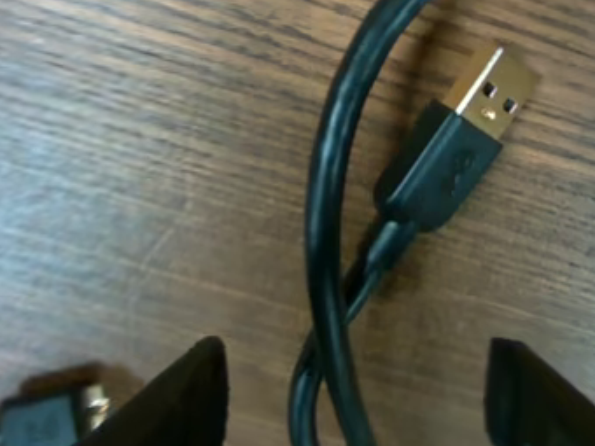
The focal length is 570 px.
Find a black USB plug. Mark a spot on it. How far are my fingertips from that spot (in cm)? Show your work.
Where the fingertips would meet: pixel (363, 366), depth ≈ 9.5 cm
Black USB plug: pixel (434, 170), depth ≈ 9.4 cm
Forward = object depth − fingertip depth = 9.4 − 9.5 = -0.1 cm
Right of the fingertips ≈ 1.2 cm
Down from the fingertips ≈ -3.3 cm
Distance = √(forward² + right² + down²) = √((-0.1)² + 1.2² + (-3.3)²) = 3.5 cm
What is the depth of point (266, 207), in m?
0.108
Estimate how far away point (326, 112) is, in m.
0.087
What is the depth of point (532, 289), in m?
0.112
